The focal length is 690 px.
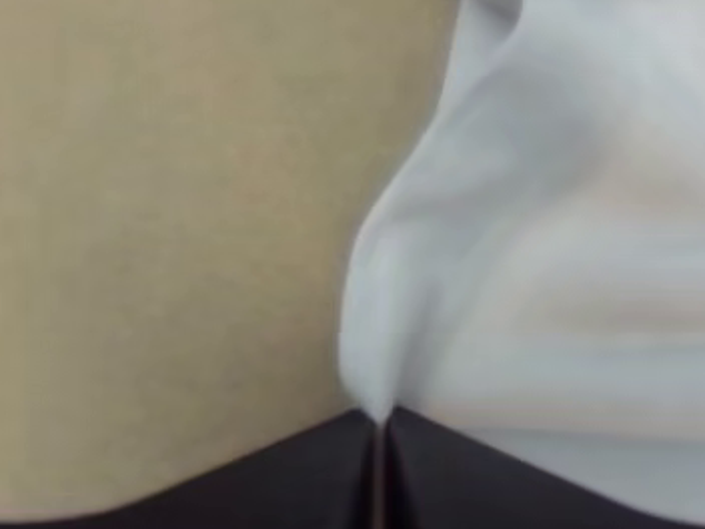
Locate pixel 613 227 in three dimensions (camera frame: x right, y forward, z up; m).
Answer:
(0.049, 0.124, 0.007)

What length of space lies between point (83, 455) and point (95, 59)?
0.292 ft

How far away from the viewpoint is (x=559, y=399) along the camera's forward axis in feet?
0.415

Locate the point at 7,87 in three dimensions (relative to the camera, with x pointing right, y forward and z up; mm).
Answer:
(-83, 148, 42)

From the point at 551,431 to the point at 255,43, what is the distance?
10.0 centimetres

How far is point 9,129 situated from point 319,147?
0.076m

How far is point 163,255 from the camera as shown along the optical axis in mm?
141

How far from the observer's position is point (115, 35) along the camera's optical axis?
0.474ft

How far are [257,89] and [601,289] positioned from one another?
0.263 feet

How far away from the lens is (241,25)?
14.1 cm

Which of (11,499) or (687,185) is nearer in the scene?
(687,185)

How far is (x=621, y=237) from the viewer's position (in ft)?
0.406

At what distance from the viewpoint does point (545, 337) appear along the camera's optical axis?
0.416ft

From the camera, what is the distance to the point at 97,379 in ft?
0.466

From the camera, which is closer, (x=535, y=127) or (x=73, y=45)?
(x=535, y=127)

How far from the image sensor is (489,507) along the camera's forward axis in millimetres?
63

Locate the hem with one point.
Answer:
(387, 291)

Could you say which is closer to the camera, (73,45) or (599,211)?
(599,211)
